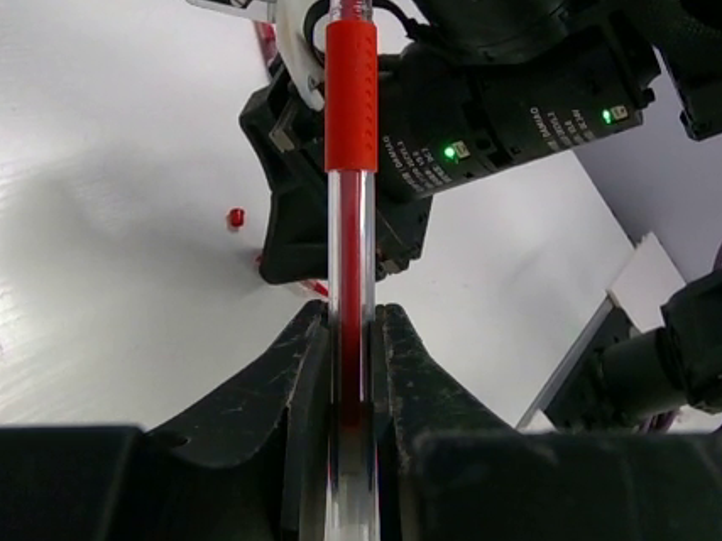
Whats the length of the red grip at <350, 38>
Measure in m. Roughly 0.029 m.
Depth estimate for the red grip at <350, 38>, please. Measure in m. It's 0.127 m away.
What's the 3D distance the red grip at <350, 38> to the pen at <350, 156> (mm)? Somewhere around 23 mm.
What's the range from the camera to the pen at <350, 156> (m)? I'd estimate 0.125 m.
